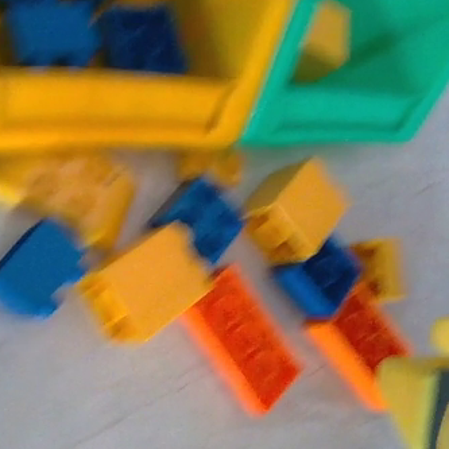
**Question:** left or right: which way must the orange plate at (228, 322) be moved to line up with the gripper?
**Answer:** left

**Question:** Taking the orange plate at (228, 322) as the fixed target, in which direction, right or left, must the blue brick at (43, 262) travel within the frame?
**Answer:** right

